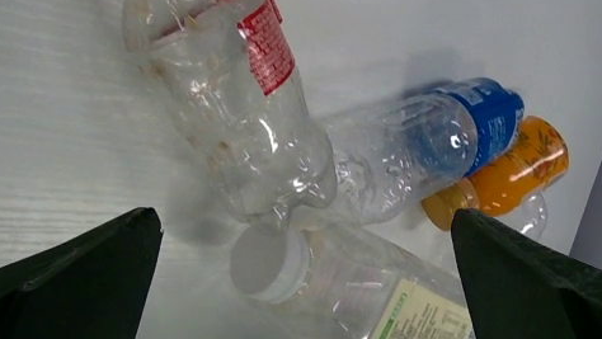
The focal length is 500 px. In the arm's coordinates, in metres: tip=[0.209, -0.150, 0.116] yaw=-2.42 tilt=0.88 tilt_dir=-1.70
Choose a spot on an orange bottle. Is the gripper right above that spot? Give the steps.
Orange bottle: at (536, 161)
Where the gripper would land: (143, 136)
Offset right in the image: about 0.284 m
Offset up in the image: about -0.068 m
Image right, in the arm's axes = (cos(yaw), sin(yaw)) = (cos(-2.42), sin(-2.42)) = (-0.751, -0.661)
Image up, in the arm's axes = (-sin(yaw), cos(yaw)) = (0.661, -0.751)
Move = offset right * image right + offset up * image up = 0.284 * (-0.751, -0.661) + (-0.068) * (0.661, -0.751) = (-0.258, -0.137) m
Goal = tip + move = (0.209, -0.150) + (-0.258, -0.137) = (-0.049, -0.287) m
Distance to move = sqrt((-0.258)^2 + (-0.137)^2) = 0.292 m
Lined up (within 0.02 m)? 0.292 >= 0.02, so no
